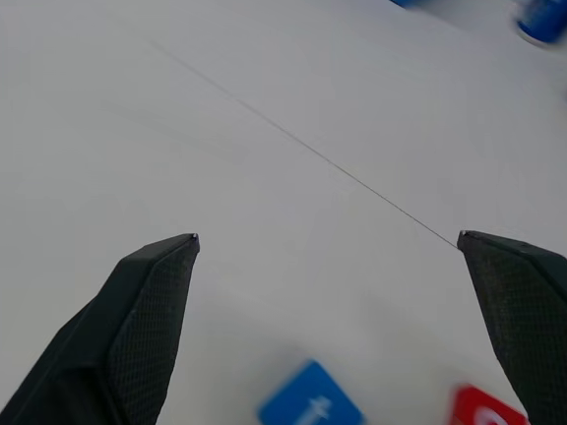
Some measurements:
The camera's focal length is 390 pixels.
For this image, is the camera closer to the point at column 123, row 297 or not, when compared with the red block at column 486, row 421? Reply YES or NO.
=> YES
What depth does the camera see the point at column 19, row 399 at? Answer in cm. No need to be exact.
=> Approximately 6 centimeters
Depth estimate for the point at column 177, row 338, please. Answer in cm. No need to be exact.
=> Approximately 9 centimeters
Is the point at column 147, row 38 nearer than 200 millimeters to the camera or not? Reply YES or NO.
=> NO
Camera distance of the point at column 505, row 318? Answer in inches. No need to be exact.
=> Approximately 3 inches
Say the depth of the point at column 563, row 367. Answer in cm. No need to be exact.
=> Approximately 6 centimeters
